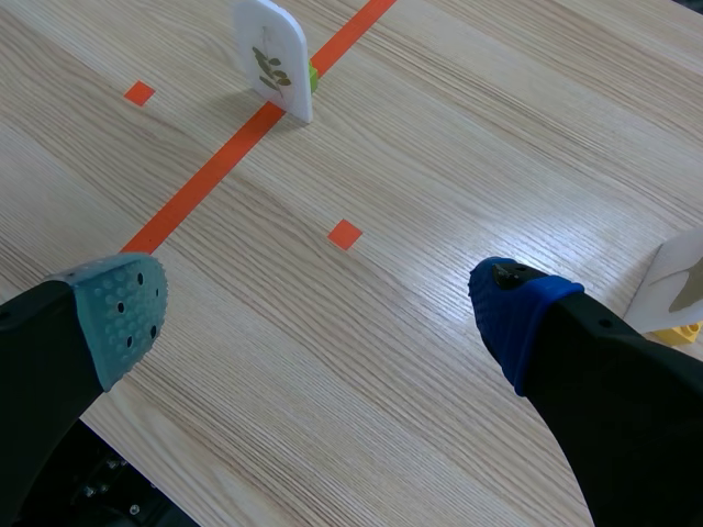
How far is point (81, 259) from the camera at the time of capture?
32.1 centimetres

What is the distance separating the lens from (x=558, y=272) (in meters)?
0.332

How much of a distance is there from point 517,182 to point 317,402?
23.6 cm

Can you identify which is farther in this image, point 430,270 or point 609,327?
point 430,270

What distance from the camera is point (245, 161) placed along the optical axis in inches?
13.91

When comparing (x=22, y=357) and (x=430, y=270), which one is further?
(x=430, y=270)

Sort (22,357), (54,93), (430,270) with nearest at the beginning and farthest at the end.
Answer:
(22,357) → (430,270) → (54,93)

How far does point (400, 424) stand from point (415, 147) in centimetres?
22.0

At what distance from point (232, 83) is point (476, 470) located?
0.365 metres

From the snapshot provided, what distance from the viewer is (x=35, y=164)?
0.345m

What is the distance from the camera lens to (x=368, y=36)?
1.313ft

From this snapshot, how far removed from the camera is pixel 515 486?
0.926 ft

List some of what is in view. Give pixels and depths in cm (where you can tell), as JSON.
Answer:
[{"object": "small yellow block", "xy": [683, 333]}, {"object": "ginkgo leaf", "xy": [681, 280], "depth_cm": 27.8}]

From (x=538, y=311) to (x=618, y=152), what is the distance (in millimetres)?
350

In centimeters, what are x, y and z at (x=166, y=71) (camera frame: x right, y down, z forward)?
(-17.1, -16.9, 38.0)

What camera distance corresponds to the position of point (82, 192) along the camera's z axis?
339 millimetres

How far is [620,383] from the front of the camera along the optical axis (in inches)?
2.80

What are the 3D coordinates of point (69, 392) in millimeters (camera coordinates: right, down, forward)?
(-59, 27, 87)
